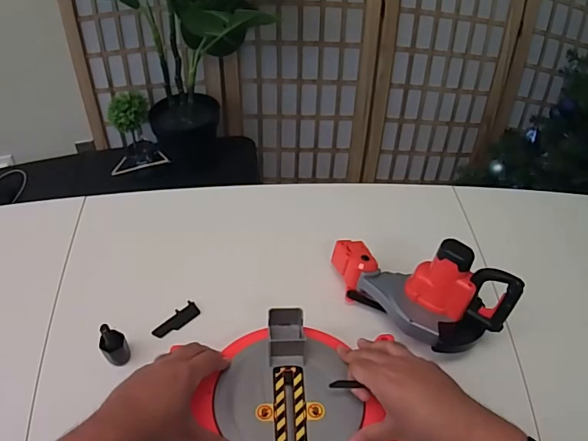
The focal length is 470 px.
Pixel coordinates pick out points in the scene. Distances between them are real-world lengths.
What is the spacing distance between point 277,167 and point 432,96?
51.3cm

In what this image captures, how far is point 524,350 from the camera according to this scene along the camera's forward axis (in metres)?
0.545

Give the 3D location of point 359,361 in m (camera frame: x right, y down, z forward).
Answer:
(0.065, 0.134, 0.438)

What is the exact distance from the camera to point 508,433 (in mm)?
331

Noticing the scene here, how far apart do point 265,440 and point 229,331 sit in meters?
0.159

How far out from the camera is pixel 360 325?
1.793ft

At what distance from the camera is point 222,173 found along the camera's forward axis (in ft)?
4.170

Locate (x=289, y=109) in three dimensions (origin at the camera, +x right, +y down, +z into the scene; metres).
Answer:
(-0.009, -0.317, 1.324)

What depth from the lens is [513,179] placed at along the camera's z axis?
1.157m

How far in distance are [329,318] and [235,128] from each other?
3.037 feet

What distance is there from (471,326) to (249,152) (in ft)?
2.944

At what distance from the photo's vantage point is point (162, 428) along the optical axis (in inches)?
13.54

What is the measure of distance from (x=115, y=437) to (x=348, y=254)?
1.171 feet

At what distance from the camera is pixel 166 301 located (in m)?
0.568

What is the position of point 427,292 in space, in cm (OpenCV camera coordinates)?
(15.5, 7.8, 52.5)

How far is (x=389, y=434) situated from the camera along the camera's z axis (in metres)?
0.392

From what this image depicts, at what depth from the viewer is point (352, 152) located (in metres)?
1.439
